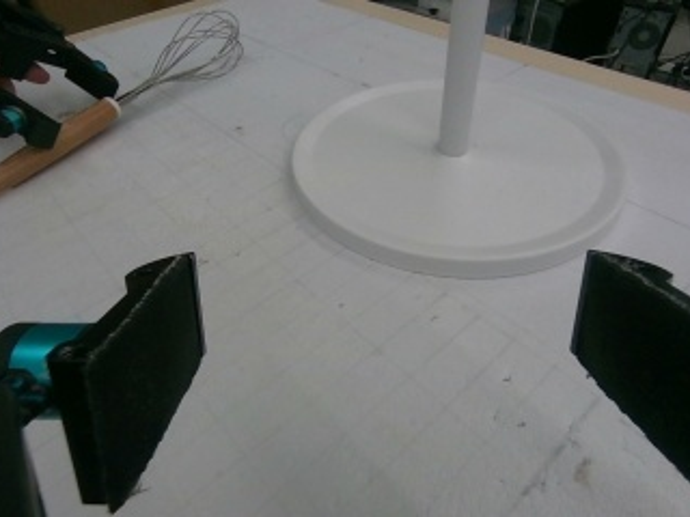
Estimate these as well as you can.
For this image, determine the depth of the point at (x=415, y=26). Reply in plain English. Estimated at 19.7 inches.
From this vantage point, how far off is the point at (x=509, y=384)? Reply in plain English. Approximately 7.6 inches.
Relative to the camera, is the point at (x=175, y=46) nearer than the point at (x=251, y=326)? No
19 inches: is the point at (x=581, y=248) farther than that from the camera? No
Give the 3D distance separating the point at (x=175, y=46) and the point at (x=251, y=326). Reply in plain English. The distance is about 15.5 inches.
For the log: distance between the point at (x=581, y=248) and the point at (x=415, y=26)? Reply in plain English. About 14.1 inches apart.
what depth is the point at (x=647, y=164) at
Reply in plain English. Close to 11.8 inches.
